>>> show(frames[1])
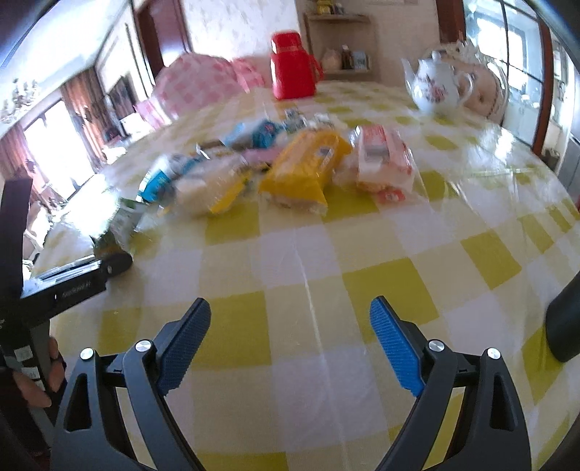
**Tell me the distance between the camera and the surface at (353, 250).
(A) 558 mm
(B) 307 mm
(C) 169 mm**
C

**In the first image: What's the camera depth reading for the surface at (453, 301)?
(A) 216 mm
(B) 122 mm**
B

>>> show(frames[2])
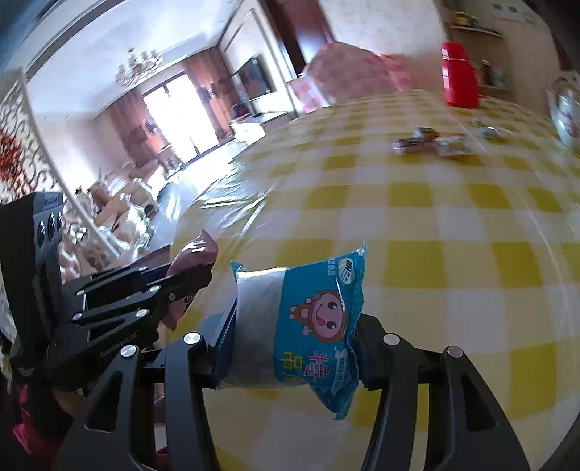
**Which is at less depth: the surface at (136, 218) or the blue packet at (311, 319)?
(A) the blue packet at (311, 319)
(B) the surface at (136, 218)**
A

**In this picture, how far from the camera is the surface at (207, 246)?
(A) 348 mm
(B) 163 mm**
B

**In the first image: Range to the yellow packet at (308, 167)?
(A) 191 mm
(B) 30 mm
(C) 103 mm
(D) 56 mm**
A

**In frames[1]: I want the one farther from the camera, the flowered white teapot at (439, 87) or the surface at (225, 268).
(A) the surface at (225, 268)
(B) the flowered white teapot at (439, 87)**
B

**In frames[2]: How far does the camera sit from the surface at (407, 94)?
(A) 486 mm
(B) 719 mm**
B

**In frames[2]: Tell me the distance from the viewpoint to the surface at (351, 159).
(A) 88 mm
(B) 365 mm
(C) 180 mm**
B

